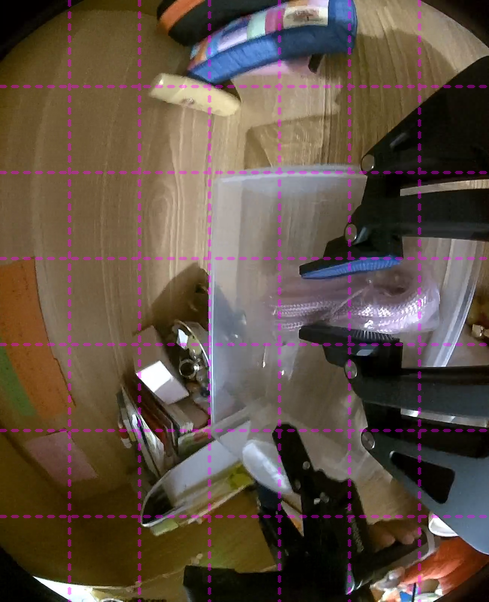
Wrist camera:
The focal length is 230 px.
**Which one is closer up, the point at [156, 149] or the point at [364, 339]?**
the point at [364, 339]

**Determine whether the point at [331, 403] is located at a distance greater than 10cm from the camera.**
yes

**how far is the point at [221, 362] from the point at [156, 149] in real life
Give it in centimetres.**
roughly 23.7cm

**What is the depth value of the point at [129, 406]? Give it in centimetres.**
roughly 23.5cm

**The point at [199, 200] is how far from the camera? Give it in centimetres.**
roughly 26.7cm

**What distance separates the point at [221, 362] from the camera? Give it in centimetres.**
roughly 20.3cm

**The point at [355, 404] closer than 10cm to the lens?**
no

